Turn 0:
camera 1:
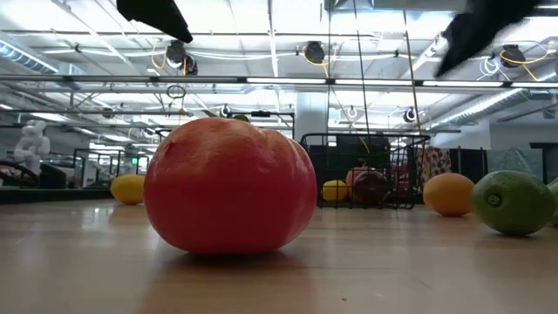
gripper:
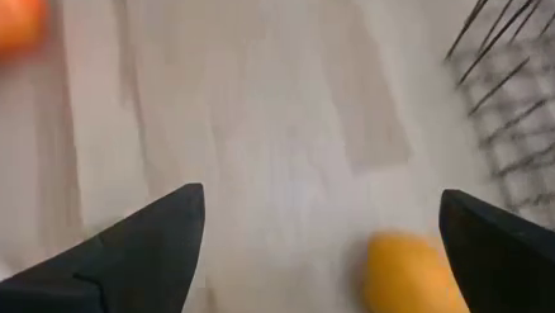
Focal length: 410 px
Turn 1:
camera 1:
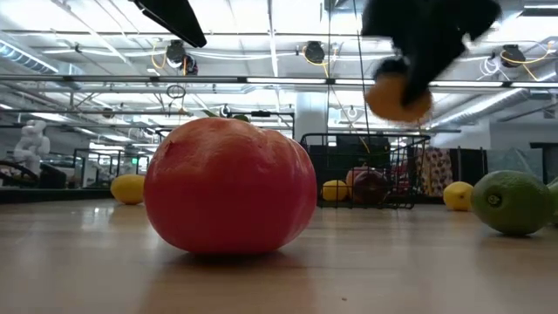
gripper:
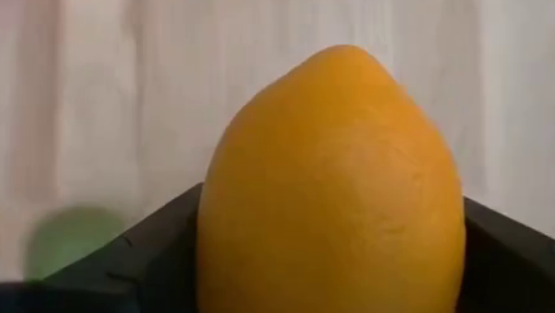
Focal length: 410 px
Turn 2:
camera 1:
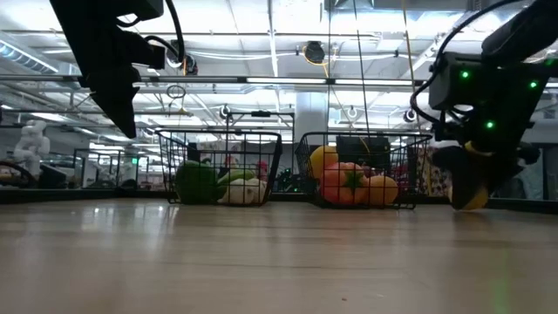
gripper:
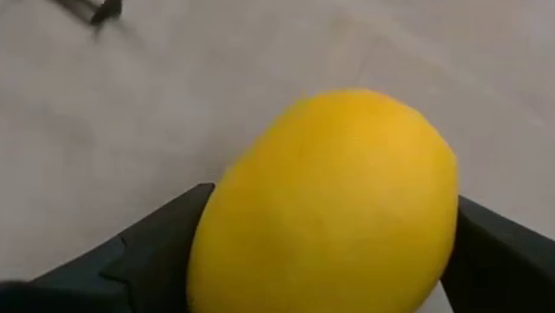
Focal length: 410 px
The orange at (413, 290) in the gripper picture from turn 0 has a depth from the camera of 0.234 metres.
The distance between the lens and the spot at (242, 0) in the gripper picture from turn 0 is 0.327 metres.
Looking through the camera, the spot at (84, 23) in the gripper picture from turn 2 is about 0.117 metres away.
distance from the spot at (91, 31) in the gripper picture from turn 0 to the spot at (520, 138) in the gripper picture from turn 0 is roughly 0.340 metres
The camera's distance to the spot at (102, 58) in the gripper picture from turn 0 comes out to 0.304 metres.
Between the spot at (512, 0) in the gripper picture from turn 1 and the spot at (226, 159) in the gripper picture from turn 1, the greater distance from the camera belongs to the spot at (512, 0) in the gripper picture from turn 1.
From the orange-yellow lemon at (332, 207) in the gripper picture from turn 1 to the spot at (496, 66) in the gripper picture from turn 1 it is 0.196 metres.
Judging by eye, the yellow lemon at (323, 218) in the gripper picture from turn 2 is 0.069 metres from the camera.
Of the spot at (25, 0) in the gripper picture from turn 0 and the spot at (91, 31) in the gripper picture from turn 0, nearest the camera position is the spot at (25, 0) in the gripper picture from turn 0.
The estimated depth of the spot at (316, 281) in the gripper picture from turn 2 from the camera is 0.069 metres.
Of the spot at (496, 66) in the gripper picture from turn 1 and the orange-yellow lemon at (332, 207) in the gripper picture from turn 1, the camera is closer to the orange-yellow lemon at (332, 207) in the gripper picture from turn 1.
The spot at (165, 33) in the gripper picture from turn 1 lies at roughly 0.226 metres from the camera.
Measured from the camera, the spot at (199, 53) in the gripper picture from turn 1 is 0.225 metres away.
